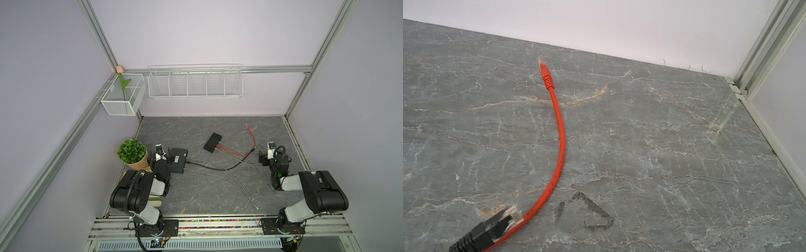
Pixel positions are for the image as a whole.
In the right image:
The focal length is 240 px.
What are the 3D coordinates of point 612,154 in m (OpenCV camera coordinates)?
(0.009, 0.029, 0.252)

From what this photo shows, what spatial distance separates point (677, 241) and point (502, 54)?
333 millimetres

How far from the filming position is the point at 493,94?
288 mm

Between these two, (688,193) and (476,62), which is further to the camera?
(476,62)

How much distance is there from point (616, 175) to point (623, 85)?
6.37 inches

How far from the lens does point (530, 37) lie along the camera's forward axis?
1.411ft

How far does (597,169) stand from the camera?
0.233m

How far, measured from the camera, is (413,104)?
25.3cm

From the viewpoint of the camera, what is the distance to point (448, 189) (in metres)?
0.189

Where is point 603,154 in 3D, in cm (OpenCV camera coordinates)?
(-0.1, 2.9, 24.9)

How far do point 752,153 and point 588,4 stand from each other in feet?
1.061

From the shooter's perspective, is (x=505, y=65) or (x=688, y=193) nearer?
(x=688, y=193)

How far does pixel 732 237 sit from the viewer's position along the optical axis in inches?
8.06

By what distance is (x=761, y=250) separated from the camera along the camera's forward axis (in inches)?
7.91

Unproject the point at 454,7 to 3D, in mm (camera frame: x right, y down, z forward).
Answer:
(-253, -184, 404)

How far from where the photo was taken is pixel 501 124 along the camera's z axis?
255mm

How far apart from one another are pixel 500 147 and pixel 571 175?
7.7 cm

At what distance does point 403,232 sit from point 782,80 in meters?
0.519

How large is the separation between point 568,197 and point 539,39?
319 mm

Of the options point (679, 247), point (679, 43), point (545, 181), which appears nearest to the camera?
point (679, 247)

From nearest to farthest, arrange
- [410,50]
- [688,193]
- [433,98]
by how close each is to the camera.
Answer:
[688,193]
[433,98]
[410,50]

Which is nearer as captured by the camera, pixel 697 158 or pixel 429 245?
pixel 429 245

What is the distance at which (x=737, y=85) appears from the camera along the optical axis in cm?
48.1
